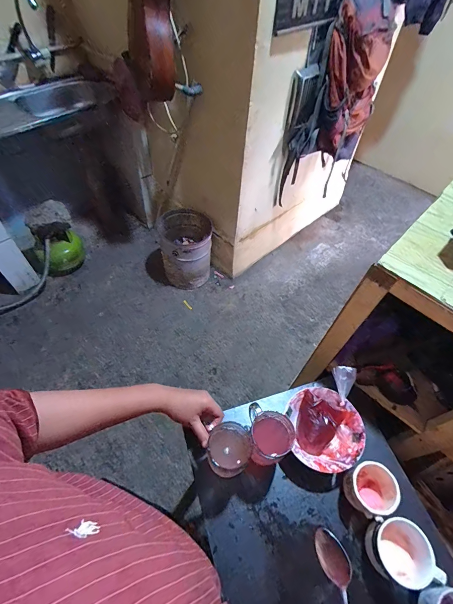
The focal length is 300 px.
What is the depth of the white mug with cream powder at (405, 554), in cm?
49.3
